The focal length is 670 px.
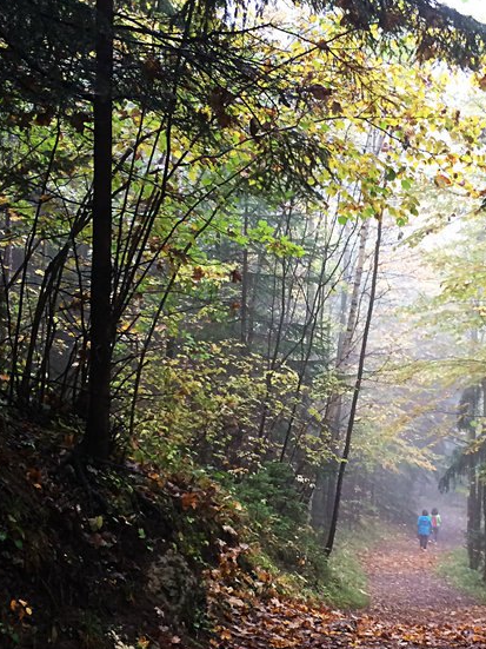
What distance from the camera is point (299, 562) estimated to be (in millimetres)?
12102

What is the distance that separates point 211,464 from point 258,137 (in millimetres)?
9054

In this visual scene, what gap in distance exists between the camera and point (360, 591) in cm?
1495

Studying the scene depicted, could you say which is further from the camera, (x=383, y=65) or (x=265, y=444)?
(x=265, y=444)

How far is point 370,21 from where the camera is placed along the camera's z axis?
24.7 feet

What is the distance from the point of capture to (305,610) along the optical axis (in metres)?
9.55

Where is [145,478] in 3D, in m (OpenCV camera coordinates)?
(-1.06, 1.70, 7.36)

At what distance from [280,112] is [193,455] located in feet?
22.0

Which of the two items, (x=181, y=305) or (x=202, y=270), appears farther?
(x=181, y=305)

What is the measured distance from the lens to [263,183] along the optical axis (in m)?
7.48

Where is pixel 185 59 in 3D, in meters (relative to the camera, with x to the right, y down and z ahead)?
(-0.47, -2.29, 6.59)

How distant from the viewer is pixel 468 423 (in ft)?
70.7

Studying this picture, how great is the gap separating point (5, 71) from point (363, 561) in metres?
21.2

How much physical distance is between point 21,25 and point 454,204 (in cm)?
1216

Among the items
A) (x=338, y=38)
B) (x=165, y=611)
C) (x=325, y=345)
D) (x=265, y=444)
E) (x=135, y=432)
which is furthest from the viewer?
(x=325, y=345)

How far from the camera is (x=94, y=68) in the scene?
6128mm

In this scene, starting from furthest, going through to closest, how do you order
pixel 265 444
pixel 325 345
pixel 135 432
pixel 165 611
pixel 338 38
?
1. pixel 325 345
2. pixel 265 444
3. pixel 135 432
4. pixel 338 38
5. pixel 165 611

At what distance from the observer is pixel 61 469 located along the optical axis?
6.18 m

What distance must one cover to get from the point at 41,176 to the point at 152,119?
52.7 inches

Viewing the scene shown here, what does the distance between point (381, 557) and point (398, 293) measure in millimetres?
26378

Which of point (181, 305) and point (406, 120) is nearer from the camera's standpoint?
point (406, 120)

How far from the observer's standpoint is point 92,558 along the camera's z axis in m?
5.70

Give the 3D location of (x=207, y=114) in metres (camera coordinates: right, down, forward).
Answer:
(-0.31, -2.02, 7.24)
